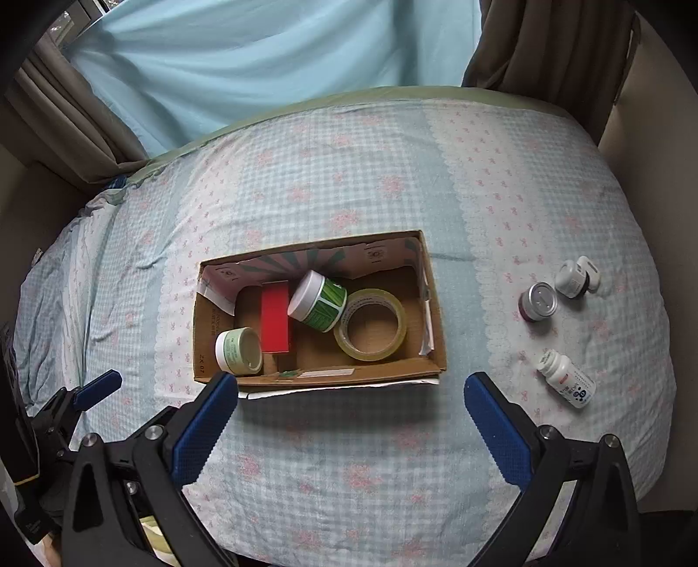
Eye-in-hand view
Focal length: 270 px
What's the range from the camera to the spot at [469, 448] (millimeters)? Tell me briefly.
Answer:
The spot at [469, 448] is at a depth of 303 mm.
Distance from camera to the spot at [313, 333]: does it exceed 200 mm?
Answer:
yes
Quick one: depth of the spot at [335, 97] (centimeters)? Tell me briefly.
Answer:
The distance between the lens and the spot at [335, 97] is 54.2 cm.
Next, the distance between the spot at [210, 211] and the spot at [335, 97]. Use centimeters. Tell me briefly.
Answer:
Measured point to point, the spot at [210, 211] and the spot at [335, 97] are 42.2 cm apart.
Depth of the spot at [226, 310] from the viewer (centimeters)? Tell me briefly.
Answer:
The range from the camera to the spot at [226, 310] is 38.4 cm.
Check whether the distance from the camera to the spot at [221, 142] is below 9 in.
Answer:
no
